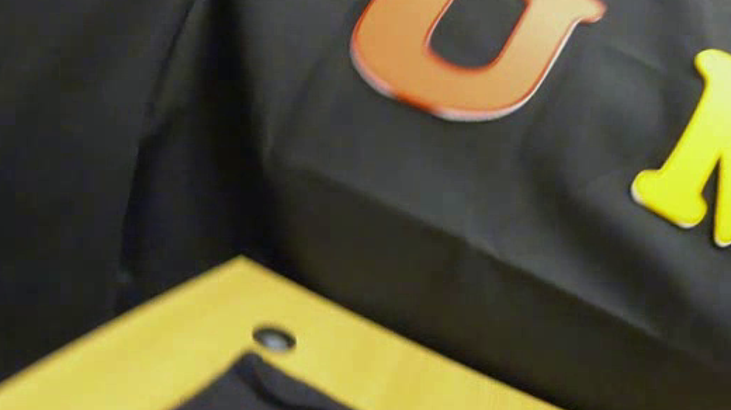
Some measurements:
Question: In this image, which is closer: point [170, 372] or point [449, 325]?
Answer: Point [170, 372]

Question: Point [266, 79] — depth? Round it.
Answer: About 63 cm

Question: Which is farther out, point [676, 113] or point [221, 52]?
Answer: Point [221, 52]

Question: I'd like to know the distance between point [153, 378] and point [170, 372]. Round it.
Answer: About 2 cm

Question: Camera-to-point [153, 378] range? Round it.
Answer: About 36 cm

